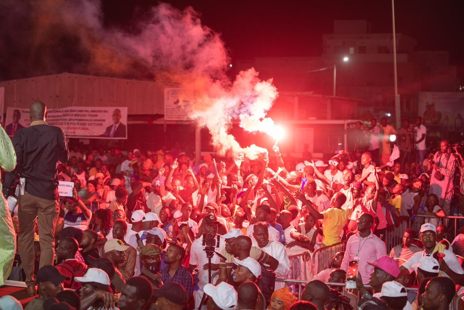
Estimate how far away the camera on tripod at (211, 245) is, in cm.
703.5
